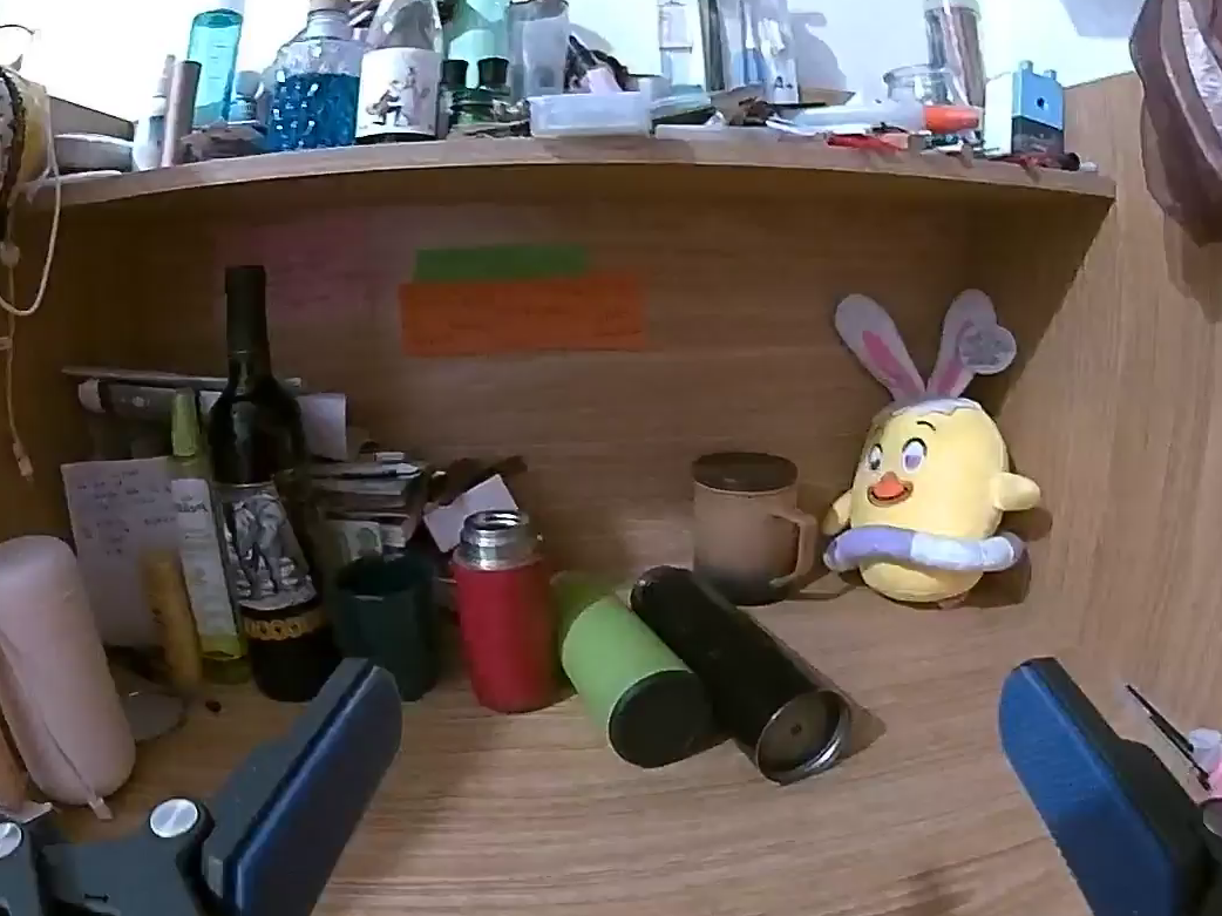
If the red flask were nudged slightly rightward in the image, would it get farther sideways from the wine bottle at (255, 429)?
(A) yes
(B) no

(A)

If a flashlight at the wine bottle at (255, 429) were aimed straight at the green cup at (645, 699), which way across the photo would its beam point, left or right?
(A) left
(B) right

(B)

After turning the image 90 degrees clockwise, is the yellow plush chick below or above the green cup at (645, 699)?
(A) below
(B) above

(A)

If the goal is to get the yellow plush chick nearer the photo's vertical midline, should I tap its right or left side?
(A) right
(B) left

(A)

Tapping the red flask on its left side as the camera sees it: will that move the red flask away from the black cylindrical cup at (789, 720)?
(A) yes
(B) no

(B)

